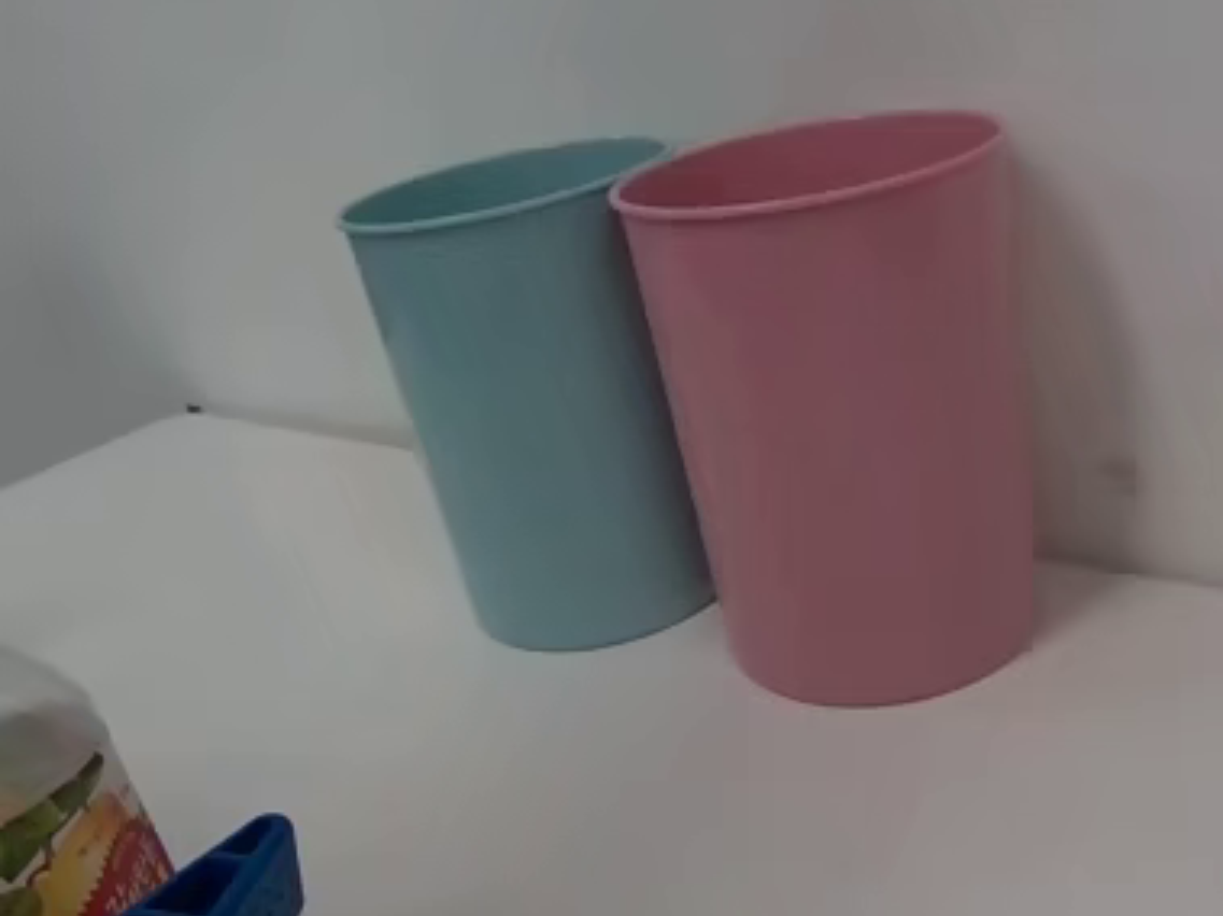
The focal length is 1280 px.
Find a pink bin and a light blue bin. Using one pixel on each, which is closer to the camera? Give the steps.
Pink bin: at (840, 411), depth ~ 48.9 cm
Light blue bin: at (534, 398), depth ~ 57.9 cm
Compare the depths: 48.9 < 57.9
Answer: pink bin
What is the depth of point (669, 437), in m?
0.61
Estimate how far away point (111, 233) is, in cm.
110.7
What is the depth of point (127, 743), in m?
0.63
